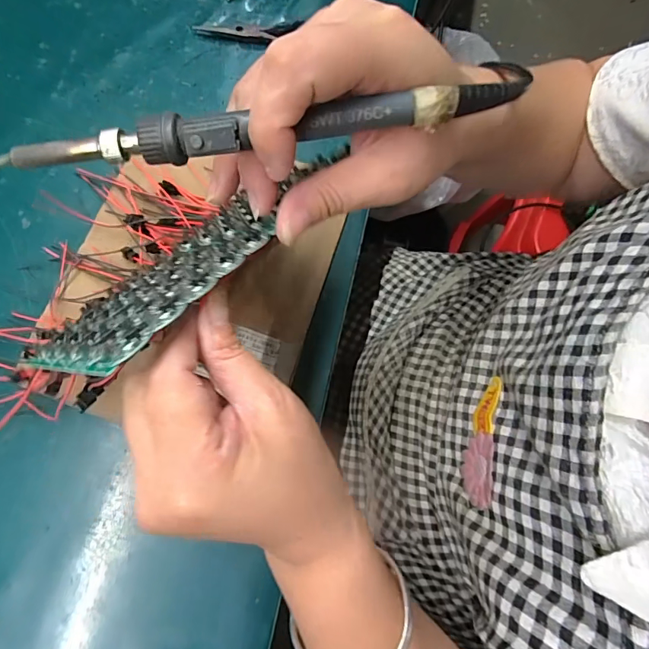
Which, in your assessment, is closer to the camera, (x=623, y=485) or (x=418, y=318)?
(x=623, y=485)

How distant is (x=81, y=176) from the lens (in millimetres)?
343

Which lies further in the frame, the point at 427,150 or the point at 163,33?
the point at 163,33

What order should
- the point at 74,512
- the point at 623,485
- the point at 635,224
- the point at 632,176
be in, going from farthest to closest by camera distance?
the point at 632,176
the point at 74,512
the point at 635,224
the point at 623,485

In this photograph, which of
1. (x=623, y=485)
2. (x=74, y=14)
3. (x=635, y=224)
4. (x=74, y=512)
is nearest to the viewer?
(x=623, y=485)

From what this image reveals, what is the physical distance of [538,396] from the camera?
0.730 feet

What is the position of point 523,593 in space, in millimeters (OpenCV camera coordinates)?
(83, 116, 207)

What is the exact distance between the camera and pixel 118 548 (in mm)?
273

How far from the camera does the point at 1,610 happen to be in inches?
9.93

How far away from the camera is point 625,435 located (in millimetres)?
187

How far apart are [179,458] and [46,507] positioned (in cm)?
19.9

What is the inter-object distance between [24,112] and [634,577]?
51.1 centimetres

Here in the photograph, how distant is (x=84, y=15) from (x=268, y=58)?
1.354 ft

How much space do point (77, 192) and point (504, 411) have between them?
0.36m

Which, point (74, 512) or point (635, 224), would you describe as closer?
point (635, 224)

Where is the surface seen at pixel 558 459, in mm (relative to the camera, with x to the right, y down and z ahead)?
(96, 56, 202)

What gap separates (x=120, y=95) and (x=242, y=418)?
1.200ft

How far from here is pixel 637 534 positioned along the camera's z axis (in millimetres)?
168

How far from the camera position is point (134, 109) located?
378mm

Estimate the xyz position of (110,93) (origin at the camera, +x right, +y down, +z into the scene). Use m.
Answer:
(-0.207, -0.222, 0.379)

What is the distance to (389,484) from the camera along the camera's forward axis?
0.36 meters

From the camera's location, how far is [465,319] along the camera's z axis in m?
0.38

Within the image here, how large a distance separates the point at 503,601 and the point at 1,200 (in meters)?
0.43
